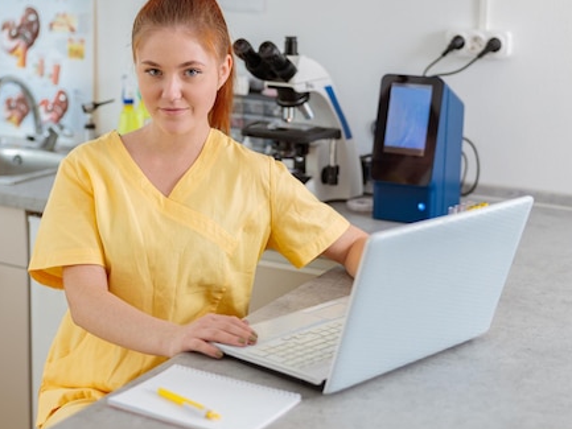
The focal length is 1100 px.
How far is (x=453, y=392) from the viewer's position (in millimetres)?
1564

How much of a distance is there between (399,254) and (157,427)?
1.28 ft

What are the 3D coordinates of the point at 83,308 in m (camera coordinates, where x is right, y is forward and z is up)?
(-0.33, 1.80, -0.15)

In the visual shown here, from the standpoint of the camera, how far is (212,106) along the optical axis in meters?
1.99

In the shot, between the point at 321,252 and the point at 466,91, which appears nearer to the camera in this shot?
the point at 321,252

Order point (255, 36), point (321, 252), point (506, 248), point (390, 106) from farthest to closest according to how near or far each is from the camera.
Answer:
point (255, 36)
point (390, 106)
point (321, 252)
point (506, 248)

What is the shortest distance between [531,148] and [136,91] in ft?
3.66

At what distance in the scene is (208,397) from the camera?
1.50 meters

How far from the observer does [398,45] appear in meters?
2.83

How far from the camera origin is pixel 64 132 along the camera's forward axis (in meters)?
3.33

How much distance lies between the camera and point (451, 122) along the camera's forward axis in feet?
8.27

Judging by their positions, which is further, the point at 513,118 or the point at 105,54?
the point at 105,54

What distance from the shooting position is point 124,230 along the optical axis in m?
1.87

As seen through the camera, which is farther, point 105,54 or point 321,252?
point 105,54

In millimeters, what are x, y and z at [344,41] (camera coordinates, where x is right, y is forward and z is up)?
(154, 2894, 459)

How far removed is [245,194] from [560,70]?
1.06 m

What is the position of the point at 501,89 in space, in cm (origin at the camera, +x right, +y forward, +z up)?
(54, 273, 31)

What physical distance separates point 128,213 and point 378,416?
0.62 meters

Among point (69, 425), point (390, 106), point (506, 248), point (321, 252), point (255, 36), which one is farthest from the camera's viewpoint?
point (255, 36)

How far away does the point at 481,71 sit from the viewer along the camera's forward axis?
274 centimetres

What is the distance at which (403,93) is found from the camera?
2.52 metres

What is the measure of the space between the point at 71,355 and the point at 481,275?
2.43ft

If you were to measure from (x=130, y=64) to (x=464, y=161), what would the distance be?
3.39ft
